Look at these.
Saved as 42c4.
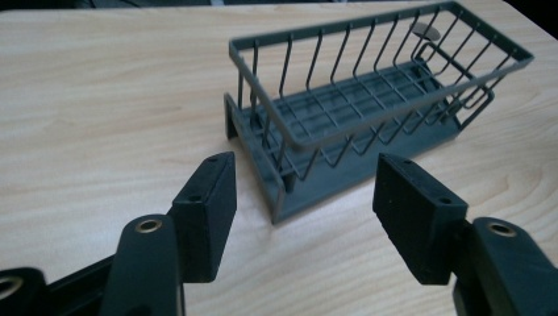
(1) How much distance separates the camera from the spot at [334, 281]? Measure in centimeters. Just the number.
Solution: 21.2
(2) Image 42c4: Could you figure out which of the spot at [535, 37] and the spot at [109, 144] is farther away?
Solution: spot at [535, 37]
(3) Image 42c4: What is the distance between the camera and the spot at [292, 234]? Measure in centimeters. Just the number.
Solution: 22.6
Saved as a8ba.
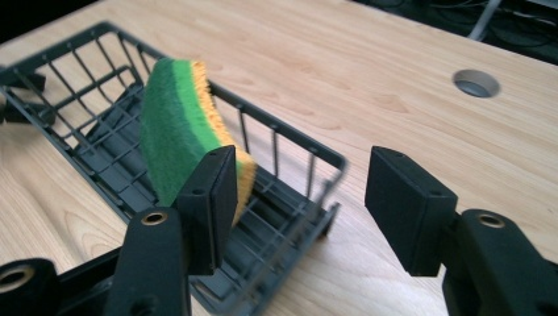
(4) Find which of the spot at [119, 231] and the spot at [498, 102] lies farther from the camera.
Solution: spot at [498, 102]
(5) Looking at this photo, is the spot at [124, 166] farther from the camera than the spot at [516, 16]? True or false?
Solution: False.
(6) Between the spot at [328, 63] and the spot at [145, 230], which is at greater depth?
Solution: spot at [328, 63]
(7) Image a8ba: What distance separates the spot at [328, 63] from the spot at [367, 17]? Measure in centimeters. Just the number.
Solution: 12.4
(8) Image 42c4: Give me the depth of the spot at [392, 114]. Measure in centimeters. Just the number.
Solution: 17.8
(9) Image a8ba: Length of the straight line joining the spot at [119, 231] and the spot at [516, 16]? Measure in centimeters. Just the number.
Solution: 228.9
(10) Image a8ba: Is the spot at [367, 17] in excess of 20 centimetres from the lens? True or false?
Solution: True.
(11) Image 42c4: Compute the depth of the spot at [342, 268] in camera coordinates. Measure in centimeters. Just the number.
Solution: 21.8
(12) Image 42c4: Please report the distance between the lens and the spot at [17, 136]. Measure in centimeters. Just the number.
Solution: 23.5
